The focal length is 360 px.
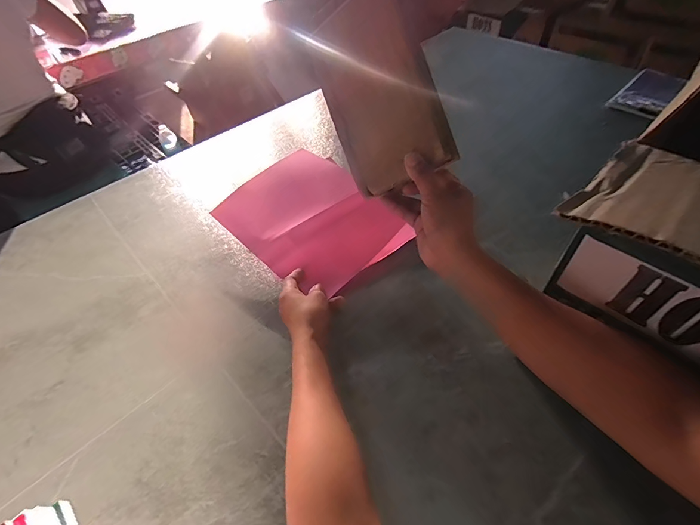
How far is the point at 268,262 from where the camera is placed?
0.544m

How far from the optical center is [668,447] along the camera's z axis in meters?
0.256

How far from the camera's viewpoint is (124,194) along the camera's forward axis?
716mm

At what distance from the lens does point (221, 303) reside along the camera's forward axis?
1.747 ft

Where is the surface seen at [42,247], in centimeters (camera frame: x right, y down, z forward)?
(-54.6, -2.6, 63.6)

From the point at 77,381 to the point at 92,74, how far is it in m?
1.391

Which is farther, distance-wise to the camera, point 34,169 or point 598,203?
point 34,169

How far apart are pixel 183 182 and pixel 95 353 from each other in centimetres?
36.2

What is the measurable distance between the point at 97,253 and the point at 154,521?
44.6cm

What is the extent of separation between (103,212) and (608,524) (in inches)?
34.24

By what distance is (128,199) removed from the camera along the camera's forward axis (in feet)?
2.313

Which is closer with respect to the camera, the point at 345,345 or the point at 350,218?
the point at 345,345

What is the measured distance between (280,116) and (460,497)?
0.718 metres

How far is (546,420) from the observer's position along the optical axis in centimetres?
39.5

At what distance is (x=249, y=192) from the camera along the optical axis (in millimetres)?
611

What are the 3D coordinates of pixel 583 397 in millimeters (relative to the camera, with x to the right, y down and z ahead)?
(196, 113, 301)

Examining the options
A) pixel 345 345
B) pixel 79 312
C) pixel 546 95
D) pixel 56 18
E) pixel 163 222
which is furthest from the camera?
pixel 56 18

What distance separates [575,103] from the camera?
873mm

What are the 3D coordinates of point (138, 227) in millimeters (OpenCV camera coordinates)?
(-388, -64, 656)

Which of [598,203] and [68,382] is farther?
[68,382]

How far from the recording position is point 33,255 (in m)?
0.627

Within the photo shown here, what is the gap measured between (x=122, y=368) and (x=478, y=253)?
18.53 inches

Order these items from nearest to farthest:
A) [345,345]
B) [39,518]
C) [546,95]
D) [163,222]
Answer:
1. [39,518]
2. [345,345]
3. [163,222]
4. [546,95]
